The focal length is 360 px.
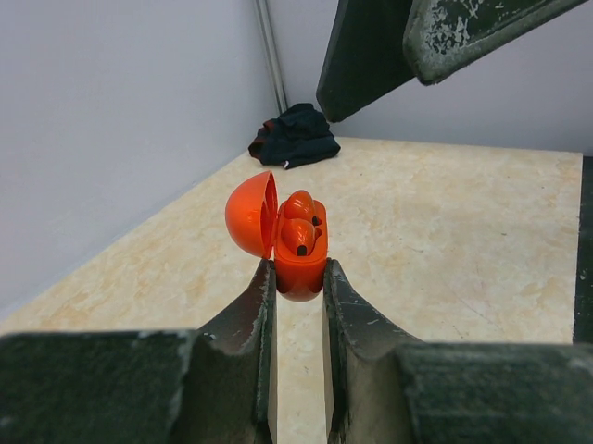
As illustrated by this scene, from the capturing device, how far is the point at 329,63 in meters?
0.125

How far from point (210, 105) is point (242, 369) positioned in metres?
0.826

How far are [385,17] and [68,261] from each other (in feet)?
2.222

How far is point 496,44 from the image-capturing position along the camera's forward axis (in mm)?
87

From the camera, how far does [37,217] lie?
0.576 metres

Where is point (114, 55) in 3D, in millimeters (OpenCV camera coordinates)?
(-324, -291, 621)

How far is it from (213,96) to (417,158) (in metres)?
0.469

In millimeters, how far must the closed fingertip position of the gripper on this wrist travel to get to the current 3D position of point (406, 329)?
301

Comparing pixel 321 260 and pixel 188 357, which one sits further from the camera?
pixel 321 260

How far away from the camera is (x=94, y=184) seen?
2.094 feet

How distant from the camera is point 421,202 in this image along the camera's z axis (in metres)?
0.604

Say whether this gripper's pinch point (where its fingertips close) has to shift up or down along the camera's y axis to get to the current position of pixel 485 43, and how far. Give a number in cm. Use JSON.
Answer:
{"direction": "up", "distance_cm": 6.2}

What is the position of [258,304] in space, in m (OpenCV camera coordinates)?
(-0.012, 0.023, 0.100)

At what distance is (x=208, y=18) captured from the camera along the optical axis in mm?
760

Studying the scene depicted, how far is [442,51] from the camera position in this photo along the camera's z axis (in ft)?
0.272

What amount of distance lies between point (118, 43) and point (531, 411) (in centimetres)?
75.5

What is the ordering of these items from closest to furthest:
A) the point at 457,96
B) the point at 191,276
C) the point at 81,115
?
1. the point at 191,276
2. the point at 81,115
3. the point at 457,96

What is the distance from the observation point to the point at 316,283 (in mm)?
132

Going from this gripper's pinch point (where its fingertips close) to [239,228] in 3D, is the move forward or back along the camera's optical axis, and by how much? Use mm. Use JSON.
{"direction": "back", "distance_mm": 22}

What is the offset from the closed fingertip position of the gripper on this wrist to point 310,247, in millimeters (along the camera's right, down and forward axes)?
(3, -10, -18)

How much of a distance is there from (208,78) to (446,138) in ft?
1.786

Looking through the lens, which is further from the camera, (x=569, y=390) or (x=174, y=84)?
(x=174, y=84)

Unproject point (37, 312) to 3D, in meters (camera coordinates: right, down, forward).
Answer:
(-0.404, 0.137, 0.548)

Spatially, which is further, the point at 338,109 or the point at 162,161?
the point at 162,161

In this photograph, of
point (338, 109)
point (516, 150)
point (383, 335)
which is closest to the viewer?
point (383, 335)

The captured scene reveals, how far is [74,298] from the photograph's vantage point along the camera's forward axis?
55.9 centimetres

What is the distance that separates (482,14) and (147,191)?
73.6 centimetres
